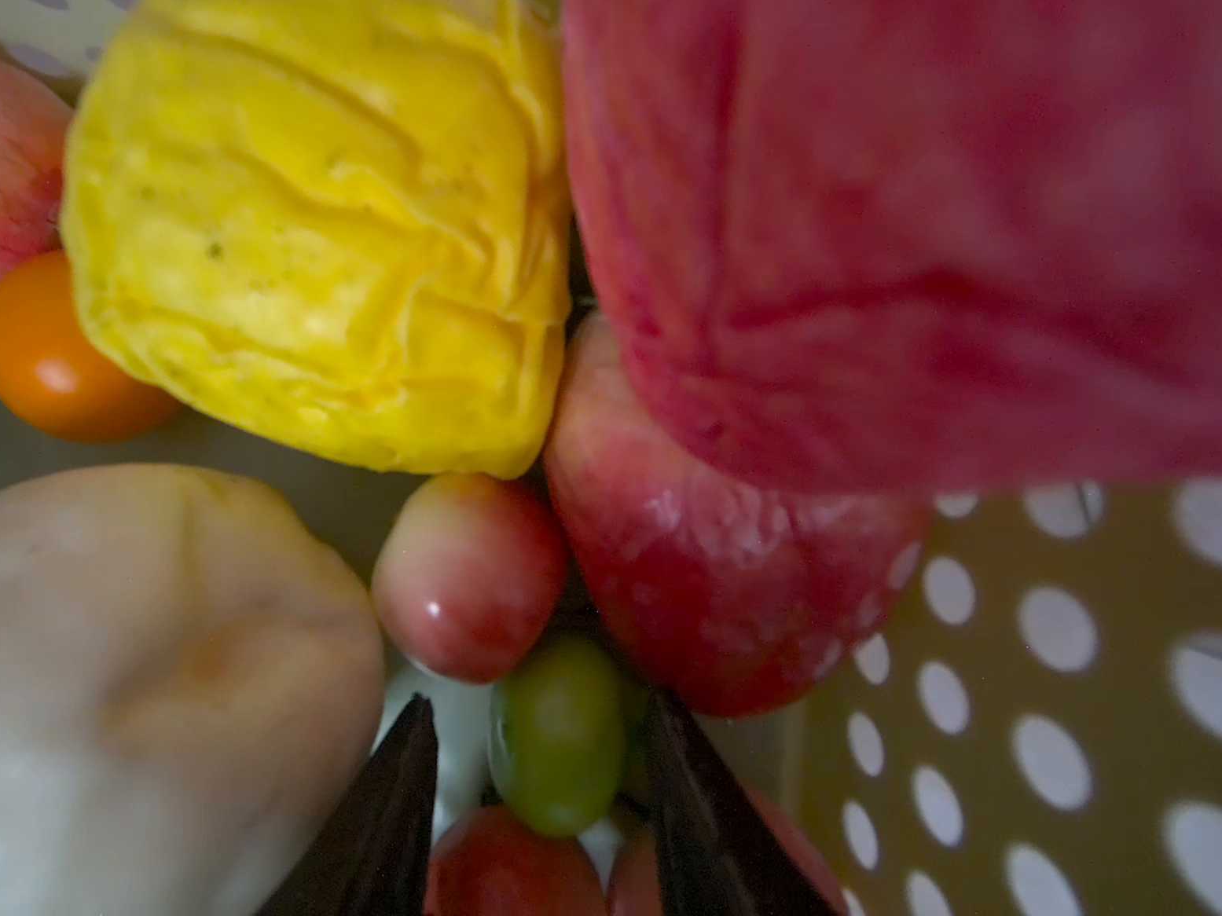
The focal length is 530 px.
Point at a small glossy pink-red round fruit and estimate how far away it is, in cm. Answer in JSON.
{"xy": [468, 577], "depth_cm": 8.4}
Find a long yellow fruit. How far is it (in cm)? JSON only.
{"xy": [317, 200], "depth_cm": 5.9}
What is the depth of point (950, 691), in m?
0.075
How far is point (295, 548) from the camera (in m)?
0.088
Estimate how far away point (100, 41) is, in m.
0.088
